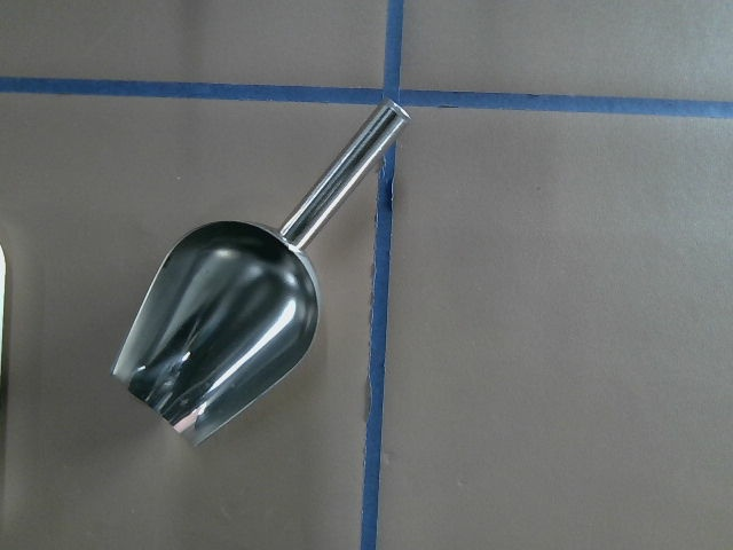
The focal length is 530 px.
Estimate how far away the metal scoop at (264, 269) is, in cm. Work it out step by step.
Actual size ≈ 23.1 cm
Edge pixels: (152, 407), (398, 106)
Size in pixels = √((398 − 152)² + (407 − 106)²) = 389 px
Distance = focal length × actual size ÷ size in pixels = 530 × 23.1 ÷ 389 = 31.5 cm
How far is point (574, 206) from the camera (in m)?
0.332
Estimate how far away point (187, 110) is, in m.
0.339
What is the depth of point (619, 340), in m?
0.333
